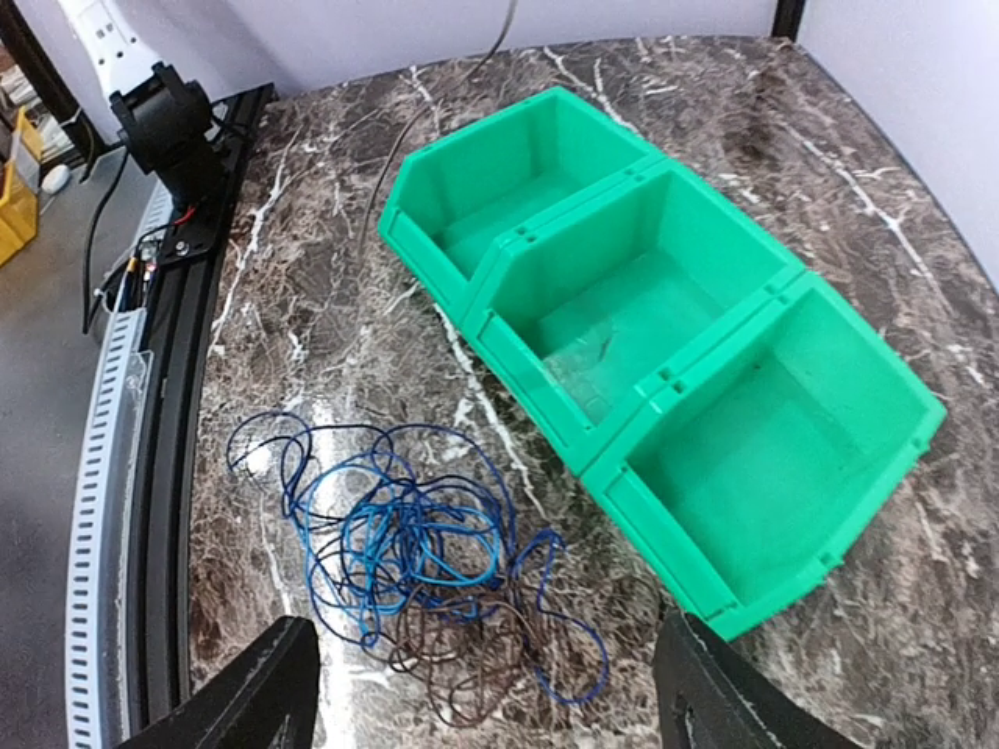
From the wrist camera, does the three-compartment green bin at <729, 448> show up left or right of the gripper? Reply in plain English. right
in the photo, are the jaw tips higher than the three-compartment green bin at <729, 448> No.
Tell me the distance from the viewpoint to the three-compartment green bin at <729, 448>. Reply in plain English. 12.2 inches from the camera.
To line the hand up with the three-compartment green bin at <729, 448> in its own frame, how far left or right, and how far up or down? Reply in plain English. Move the gripper 6.0 inches right and 3.4 inches down.
